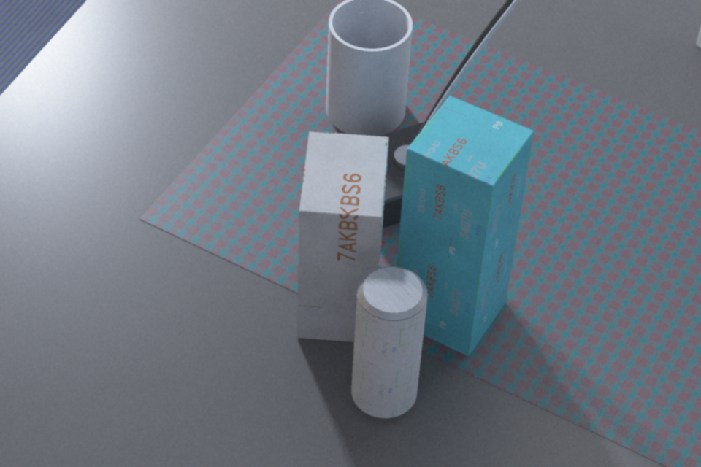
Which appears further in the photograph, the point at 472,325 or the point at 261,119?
the point at 261,119

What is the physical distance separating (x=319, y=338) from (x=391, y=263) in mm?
106

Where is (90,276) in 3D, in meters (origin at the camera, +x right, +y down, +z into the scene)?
(-0.223, 0.037, 1.427)

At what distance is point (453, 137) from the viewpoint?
49.67 inches

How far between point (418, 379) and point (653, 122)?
386 mm

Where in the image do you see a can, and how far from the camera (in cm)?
(388, 341), 125.9 cm

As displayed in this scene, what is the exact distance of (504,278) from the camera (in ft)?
4.539

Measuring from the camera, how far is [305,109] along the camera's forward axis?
5.160ft

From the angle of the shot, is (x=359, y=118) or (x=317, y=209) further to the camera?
(x=359, y=118)

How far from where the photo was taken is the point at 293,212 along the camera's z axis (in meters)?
1.484

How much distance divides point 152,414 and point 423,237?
260 millimetres

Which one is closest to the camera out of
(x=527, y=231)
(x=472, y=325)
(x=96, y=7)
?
(x=472, y=325)

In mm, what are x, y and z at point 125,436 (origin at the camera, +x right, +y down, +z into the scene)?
(-179, 161, 1318)

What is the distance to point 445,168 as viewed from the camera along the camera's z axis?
1.243 m

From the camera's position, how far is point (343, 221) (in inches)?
50.29

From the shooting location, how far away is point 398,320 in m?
1.240

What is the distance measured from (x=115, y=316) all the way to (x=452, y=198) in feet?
1.058

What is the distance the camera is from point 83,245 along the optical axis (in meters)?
1.450
